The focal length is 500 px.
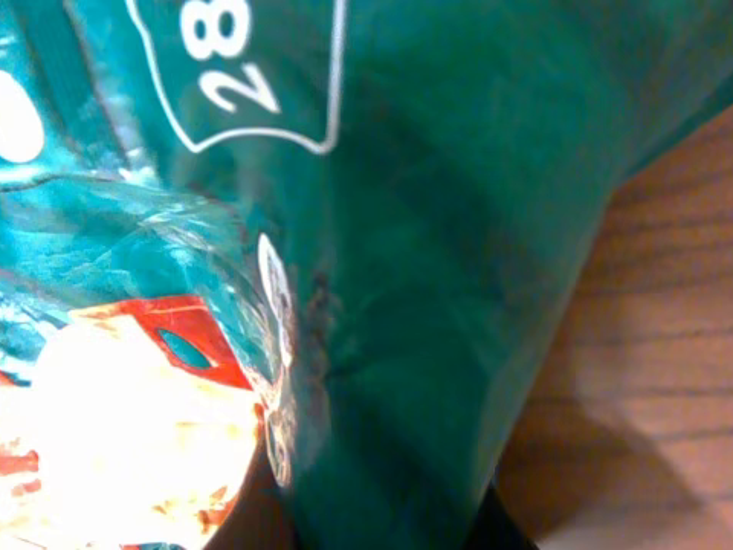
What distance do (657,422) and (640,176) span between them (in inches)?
2.30

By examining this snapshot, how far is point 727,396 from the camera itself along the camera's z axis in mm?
107

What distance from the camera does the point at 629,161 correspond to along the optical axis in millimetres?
95

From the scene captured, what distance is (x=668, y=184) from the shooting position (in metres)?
0.096

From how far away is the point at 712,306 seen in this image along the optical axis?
0.102 meters

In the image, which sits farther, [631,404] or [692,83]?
[631,404]

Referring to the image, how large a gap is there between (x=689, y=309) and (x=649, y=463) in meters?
0.041

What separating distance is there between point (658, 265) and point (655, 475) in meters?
0.055

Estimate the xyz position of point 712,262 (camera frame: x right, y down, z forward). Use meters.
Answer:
(0.070, -0.003, 0.099)

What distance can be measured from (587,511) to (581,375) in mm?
41

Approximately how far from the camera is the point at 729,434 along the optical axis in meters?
0.110

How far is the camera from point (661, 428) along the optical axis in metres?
0.114

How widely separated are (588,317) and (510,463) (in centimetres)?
4.7

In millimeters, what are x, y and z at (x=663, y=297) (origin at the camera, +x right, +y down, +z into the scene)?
(64, 5, 104)

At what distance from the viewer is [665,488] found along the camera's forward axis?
0.119 meters

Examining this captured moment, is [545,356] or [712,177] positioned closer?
[712,177]

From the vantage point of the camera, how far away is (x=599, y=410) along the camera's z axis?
0.386 ft

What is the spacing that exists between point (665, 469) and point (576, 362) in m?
0.035

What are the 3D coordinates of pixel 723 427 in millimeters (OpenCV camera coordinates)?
(81, 34, 110)

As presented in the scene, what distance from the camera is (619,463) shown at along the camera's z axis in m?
0.121
